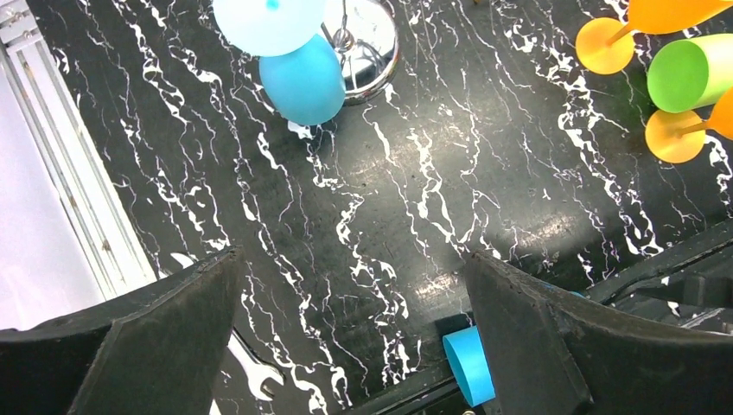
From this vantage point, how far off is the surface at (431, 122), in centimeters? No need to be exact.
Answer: around 49 cm
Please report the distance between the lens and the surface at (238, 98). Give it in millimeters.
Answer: around 492 mm
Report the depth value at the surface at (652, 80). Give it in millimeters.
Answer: around 466 mm
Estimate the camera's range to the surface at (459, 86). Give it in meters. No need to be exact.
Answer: around 0.49 m
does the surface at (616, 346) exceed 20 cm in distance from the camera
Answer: no
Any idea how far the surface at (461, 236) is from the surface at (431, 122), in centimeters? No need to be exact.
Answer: around 15 cm
